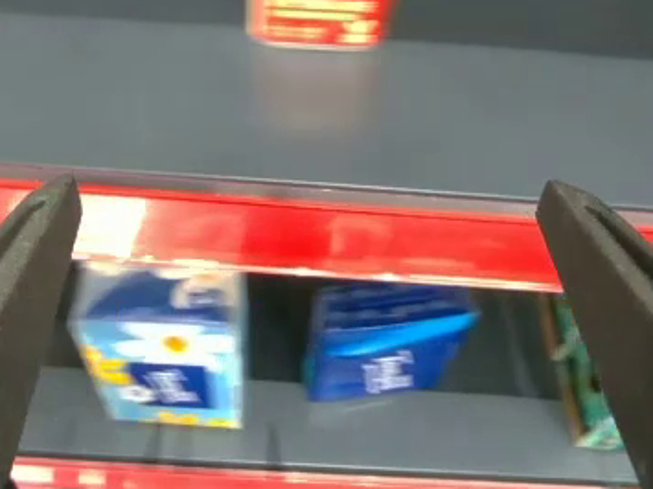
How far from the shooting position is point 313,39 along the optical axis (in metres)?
0.37

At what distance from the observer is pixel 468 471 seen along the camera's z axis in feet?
2.15

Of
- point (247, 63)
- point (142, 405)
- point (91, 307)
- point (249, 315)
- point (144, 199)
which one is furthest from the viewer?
point (249, 315)

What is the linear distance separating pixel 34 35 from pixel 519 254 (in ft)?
1.03

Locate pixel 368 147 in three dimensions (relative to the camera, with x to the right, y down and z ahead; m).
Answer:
(0.022, -0.052, 0.326)

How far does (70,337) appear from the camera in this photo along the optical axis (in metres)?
0.68

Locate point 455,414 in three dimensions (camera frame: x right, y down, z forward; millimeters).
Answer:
(140, 188, 692)

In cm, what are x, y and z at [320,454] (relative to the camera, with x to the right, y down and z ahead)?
(-0.8, 22.1, 64.5)

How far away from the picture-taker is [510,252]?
0.31 m

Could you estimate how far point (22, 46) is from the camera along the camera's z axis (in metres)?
0.35

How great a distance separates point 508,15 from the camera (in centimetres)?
42.4

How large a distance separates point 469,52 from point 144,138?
21.5 cm

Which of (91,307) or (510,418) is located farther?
(510,418)

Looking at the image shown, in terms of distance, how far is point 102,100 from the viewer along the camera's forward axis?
1.067 ft

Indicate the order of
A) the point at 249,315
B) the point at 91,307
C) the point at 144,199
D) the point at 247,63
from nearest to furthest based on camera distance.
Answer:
the point at 144,199, the point at 247,63, the point at 91,307, the point at 249,315

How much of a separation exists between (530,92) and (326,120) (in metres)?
0.13

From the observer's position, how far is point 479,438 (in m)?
0.68

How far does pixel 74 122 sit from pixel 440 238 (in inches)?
7.98

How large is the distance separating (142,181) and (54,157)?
0.159 feet

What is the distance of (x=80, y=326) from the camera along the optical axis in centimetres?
48.5

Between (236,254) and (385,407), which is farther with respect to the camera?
(385,407)

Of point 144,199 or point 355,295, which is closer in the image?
point 144,199

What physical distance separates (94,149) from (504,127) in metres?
0.23
